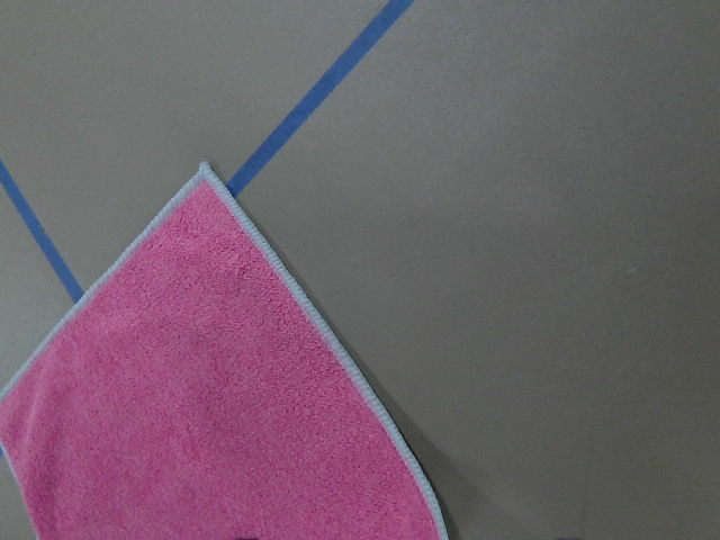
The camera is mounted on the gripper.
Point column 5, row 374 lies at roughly 35.7 centimeters from the camera.
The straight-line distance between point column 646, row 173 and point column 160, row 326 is 26.2 centimeters.
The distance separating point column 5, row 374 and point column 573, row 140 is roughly 38.4 centimeters.
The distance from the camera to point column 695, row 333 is 20.6 centimeters.
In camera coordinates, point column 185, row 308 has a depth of 29.8 centimeters.
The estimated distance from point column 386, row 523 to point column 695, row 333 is 15.9 centimeters.
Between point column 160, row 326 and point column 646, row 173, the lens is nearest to point column 646, row 173.
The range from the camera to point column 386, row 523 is 24.6 centimeters.
